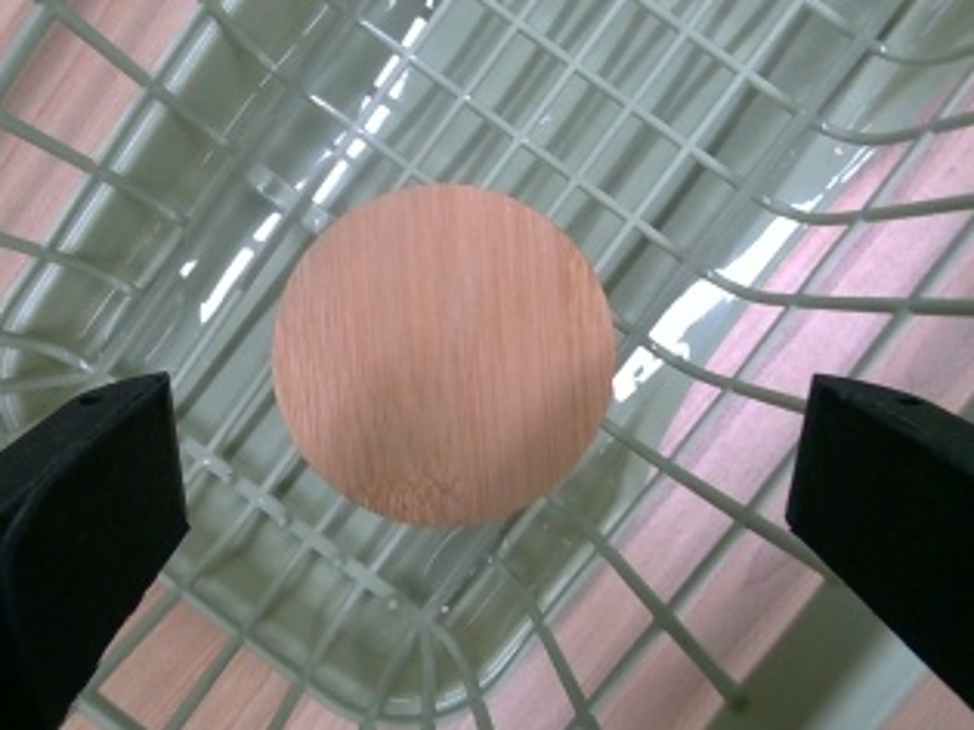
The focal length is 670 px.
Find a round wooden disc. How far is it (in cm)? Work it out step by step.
Location: (443, 341)
Edges: (273, 355), (613, 355)
Size in pixels = 613 − 273 = 340 px
Physical size ≈ 6.7 cm
Distance from the camera = focal length × physical size / size in pixels = 670 × 6.7 / 340 = 13.2 cm
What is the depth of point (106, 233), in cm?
22.4
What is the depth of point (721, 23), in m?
0.235
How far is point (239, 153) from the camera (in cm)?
23.9
